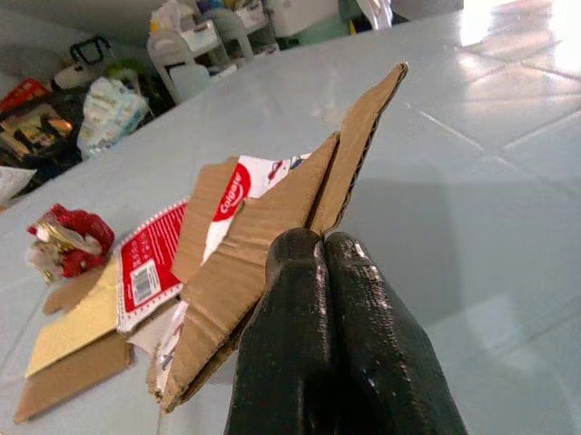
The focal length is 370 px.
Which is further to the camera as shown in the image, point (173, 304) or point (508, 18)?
point (508, 18)

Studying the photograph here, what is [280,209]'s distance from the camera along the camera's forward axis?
0.144 meters

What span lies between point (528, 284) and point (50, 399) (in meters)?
0.218

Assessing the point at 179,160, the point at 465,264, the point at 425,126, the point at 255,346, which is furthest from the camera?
the point at 179,160

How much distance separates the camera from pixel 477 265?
156 millimetres

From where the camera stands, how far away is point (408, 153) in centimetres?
25.3

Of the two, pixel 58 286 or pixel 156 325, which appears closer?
pixel 156 325

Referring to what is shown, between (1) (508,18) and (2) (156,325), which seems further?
(1) (508,18)

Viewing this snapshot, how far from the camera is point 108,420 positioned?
152mm

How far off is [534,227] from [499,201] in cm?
2.5

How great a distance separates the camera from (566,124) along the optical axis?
0.729 feet

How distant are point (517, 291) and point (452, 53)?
347 mm

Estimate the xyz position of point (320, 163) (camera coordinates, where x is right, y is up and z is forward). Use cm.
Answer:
(1.0, 1.9, 13.9)

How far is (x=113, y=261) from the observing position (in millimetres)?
261

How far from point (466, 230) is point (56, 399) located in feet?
0.690

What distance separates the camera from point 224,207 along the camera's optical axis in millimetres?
207

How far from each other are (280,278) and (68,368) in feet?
0.586

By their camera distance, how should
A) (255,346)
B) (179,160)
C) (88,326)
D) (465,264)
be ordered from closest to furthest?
(255,346)
(465,264)
(88,326)
(179,160)

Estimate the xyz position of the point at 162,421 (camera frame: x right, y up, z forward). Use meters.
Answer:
(-0.049, -0.078, 0.138)

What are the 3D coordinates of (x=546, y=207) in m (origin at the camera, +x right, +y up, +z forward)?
(0.118, 0.003, 0.171)

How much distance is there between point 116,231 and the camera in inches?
12.01

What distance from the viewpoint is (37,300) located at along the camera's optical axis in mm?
252

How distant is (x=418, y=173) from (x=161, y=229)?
17.8cm
